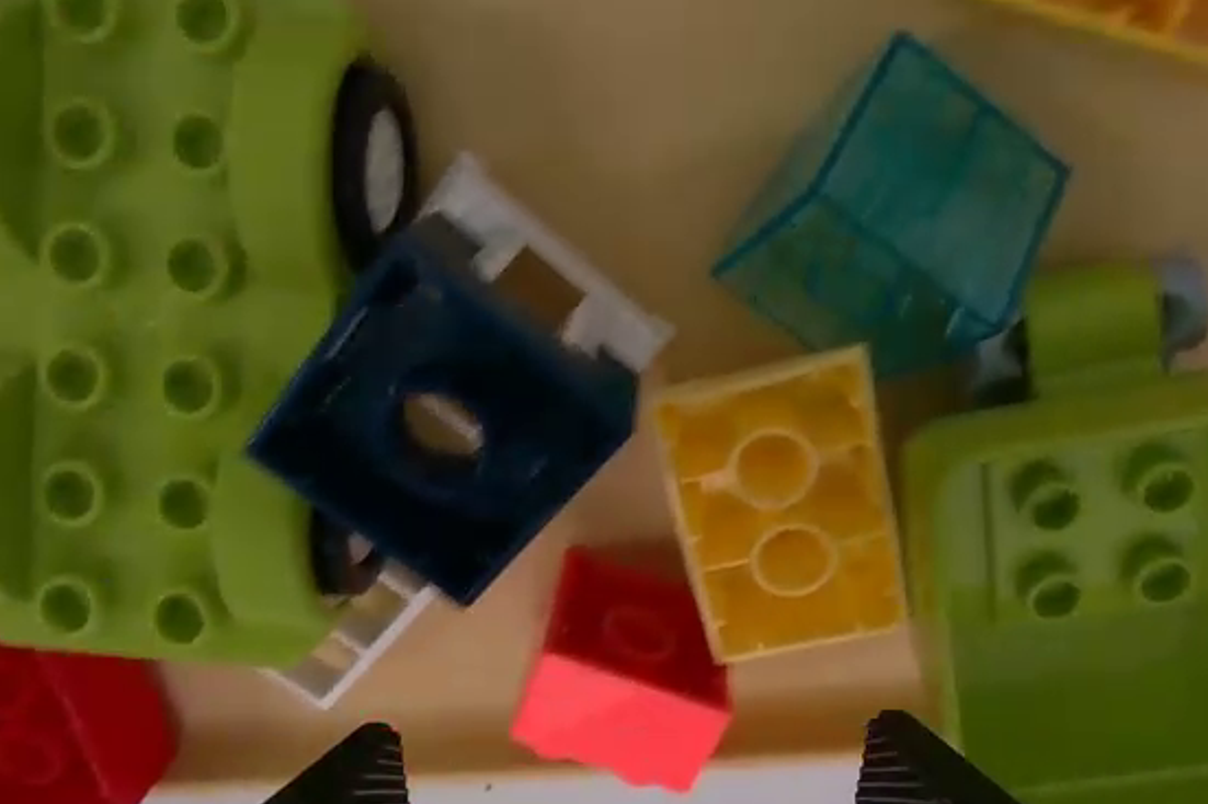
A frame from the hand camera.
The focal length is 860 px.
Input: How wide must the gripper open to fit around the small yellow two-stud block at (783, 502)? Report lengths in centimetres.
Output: I'd say 3.2 cm.
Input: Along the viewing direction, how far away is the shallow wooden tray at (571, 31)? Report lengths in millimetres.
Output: Roughly 126 mm.
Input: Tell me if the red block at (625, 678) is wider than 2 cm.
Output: yes
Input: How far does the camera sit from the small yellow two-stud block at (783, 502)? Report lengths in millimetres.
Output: Roughly 127 mm from the viewpoint.
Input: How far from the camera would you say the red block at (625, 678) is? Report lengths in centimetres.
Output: I'd estimate 13.4 cm.
